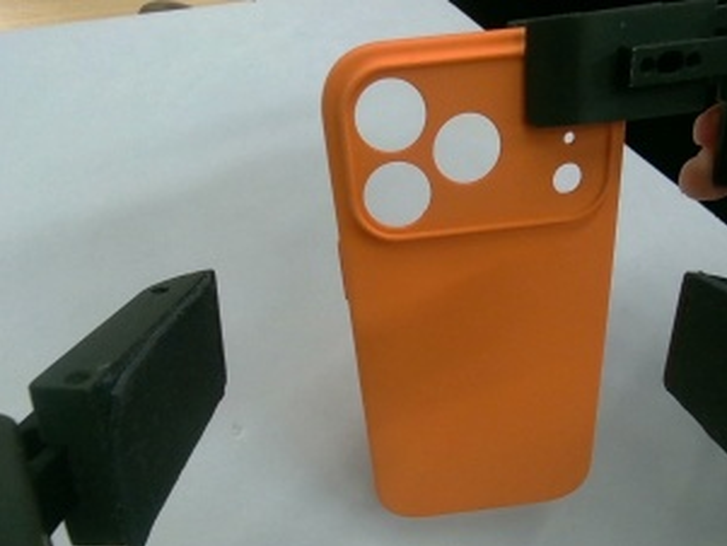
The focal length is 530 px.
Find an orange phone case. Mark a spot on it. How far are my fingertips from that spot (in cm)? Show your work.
Where the fingertips would meet: at (437, 299), depth ≈ 11.2 cm
Orange phone case: at (479, 281), depth ≈ 14.6 cm
Forward = object depth - fingertip depth = 14.6 - 11.2 = 3.4 cm
Right of the fingertips ≈ 1.5 cm
Down from the fingertips ≈ -0.4 cm
Total distance = sqrt(forward^2 + right^2 + down^2) = sqrt(3.4^2 + 1.5^2 + (-0.4)^2) = 3.7 cm
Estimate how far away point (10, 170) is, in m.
0.233
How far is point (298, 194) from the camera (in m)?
0.286
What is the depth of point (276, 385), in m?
0.219
